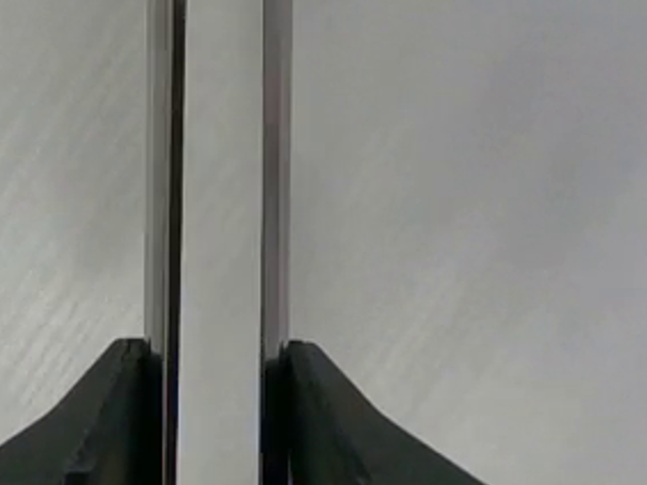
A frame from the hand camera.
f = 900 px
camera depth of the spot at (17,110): 19.4 centimeters
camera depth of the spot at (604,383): 23.6 centimeters
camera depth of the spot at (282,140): 20.6 centimeters
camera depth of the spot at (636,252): 22.7 centimeters
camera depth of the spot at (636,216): 22.5 centimeters
